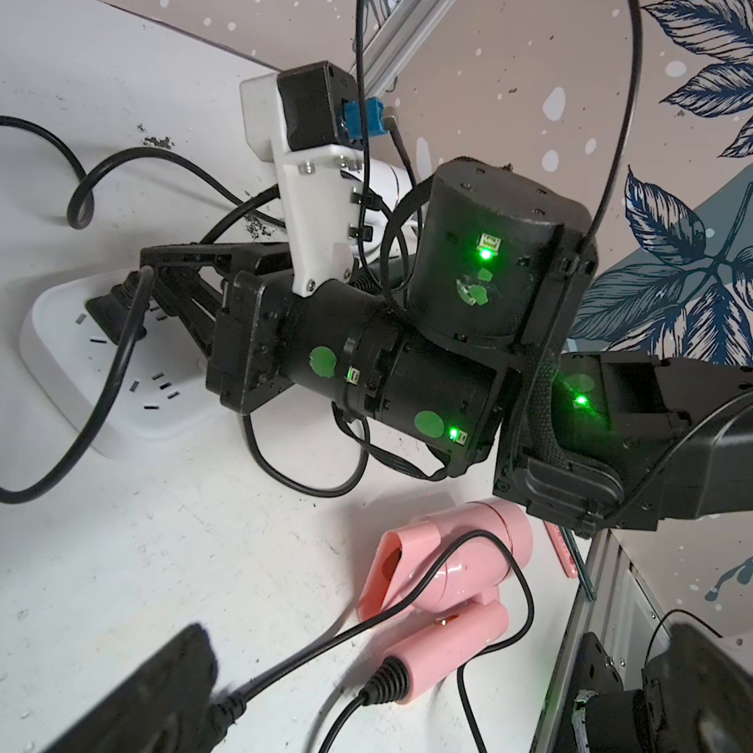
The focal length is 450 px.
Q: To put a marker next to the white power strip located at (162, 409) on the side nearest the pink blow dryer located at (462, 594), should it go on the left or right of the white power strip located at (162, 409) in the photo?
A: right
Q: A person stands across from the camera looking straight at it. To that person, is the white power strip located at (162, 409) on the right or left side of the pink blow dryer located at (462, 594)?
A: right
